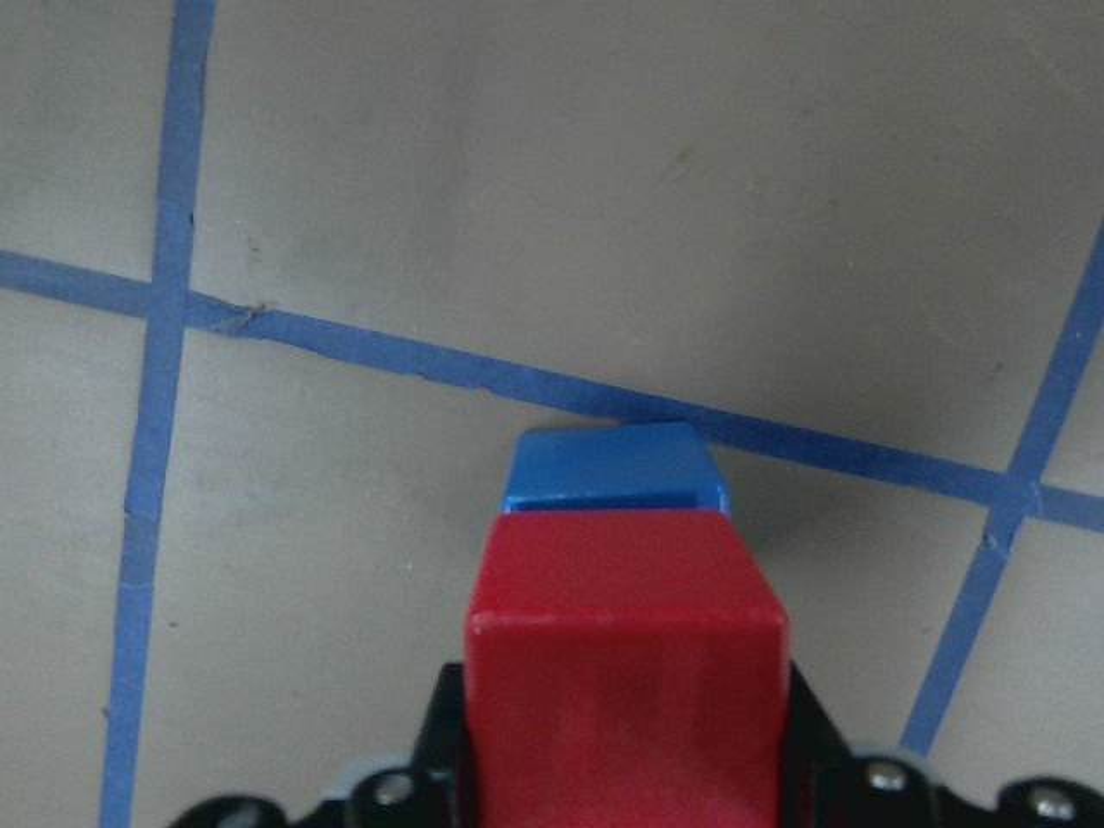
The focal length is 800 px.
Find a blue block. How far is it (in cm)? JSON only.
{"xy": [613, 471], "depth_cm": 18.5}
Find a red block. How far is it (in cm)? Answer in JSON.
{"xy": [630, 656], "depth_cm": 12.5}
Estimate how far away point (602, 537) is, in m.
0.156
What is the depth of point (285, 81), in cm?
20.0
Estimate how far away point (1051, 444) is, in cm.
22.1
